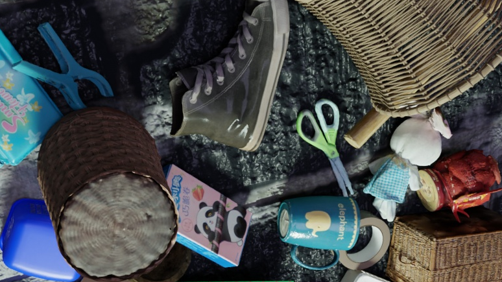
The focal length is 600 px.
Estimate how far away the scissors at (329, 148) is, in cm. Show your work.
Edges: (326, 99), (344, 196)
Real size across the view ≈ 14.8 cm
Size in the image = √((344 − 326)² + (196 − 99)²) = 99 px
Distance from the camera = focal length × real size ÷ size in the image = 600 × 14.8 ÷ 99 = 89.7 cm
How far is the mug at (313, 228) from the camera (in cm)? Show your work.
Edges: (277, 229), (359, 229)
Real size across the view ≈ 12.3 cm
Size in the image = 359 − 277 = 82 px
Distance from the camera = focal length × real size ÷ size in the image = 600 × 12.3 ÷ 82 = 90.0 cm
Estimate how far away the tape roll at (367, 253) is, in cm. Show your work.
Edges: (381, 218), (351, 269)
Real size across the view ≈ 9.5 cm
Size in the image = √((381 − 351)² + (269 − 218)²) = 59 px
Distance from the camera = focal length × real size ÷ size in the image = 600 × 9.5 ÷ 59 = 96.6 cm
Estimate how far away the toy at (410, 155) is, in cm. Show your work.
Edges: (442, 114), (374, 206)
Real size across the view ≈ 17.2 cm
Size in the image = √((442 − 374)² + (206 − 114)²) = 114 px
Distance from the camera = focal length × real size ÷ size in the image = 600 × 17.2 ÷ 114 = 90.5 cm
